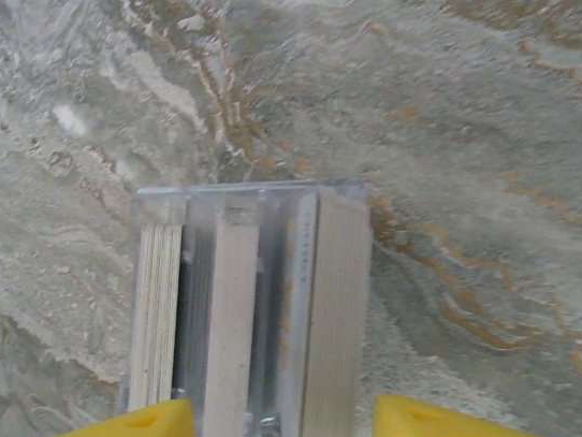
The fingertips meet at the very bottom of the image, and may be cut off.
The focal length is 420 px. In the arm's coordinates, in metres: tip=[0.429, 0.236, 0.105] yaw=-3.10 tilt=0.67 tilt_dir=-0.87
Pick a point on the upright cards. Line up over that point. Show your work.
Upright cards: at (246, 322)
Where the gripper would land: (303, 404)
Error right in the image ~ -0.022 m
Error up in the image ~ 0.019 m
Image right, in the arm's axes = (cos(yaw), sin(yaw)) = (cos(-3.10), sin(-3.10)) = (-0.999, -0.042)
Image up, in the arm's axes = (-sin(yaw), cos(yaw)) = (0.042, -0.999)
Move = error right * image right + error up * image up = -0.022 * (-0.999, -0.042) + 0.019 * (0.042, -0.999) = (0.023, -0.018) m
Goal = tip + move = (0.429, 0.236) + (0.023, -0.018) = (0.452, 0.218) m
Distance to move = sqrt(0.023**2 + (-0.018)**2) = 0.029 m
Lined up already (within 0.02 m)? 0.029 >= 0.02, so no
